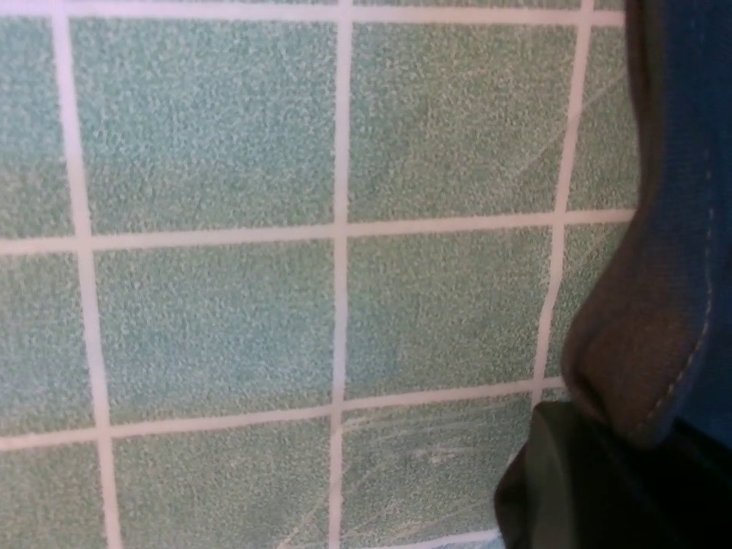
What's farther from the viewpoint: the spot at (724, 112) or the spot at (62, 133)?
(A) the spot at (724, 112)
(B) the spot at (62, 133)
A
So how far is the spot at (62, 133) from the spot at (9, 256)?
(A) 89 mm
(B) 46 mm
(C) 24 mm
C
Estimate how far from the lens the spot at (116, 204) is.
(A) 76 mm
(B) 48 mm
(C) 123 mm
C
Please give distance of the spot at (116, 204) from the spot at (724, 112).
(A) 123 mm
(B) 227 mm
A
